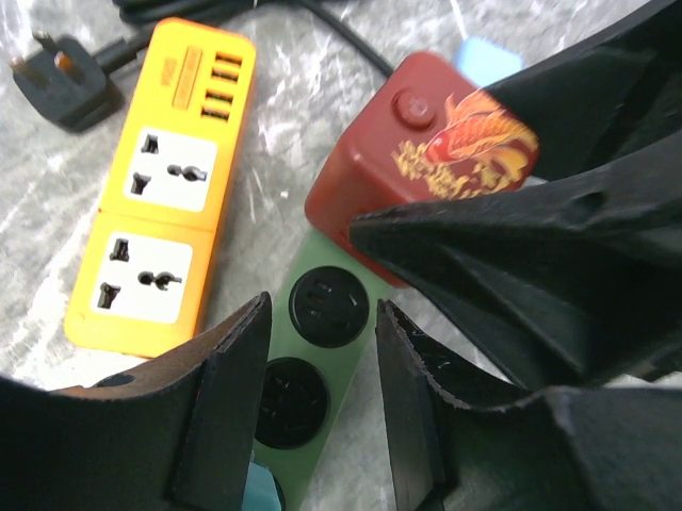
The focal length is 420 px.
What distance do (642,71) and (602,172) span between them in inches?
2.77

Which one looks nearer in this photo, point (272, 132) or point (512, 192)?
point (512, 192)

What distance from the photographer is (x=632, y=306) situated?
0.085 m

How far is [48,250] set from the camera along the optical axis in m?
0.193

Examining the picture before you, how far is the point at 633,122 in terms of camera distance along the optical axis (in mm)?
129

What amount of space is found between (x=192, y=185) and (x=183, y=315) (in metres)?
0.058

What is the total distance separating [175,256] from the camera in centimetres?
17.7

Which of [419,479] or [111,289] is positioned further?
[111,289]

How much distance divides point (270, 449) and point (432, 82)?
0.156 metres

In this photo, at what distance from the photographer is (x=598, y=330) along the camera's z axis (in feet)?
0.313

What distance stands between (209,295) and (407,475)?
5.80 inches

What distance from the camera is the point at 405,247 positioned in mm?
122

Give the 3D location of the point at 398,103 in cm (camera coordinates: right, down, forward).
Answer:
(1.7, -4.6, 12.4)

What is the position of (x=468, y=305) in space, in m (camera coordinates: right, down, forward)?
(0.038, 0.014, 0.124)

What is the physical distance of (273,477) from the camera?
0.176 metres

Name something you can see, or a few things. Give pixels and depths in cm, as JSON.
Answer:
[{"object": "green socket strip", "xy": [325, 320], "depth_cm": 18.8}]

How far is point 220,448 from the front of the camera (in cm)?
9.0
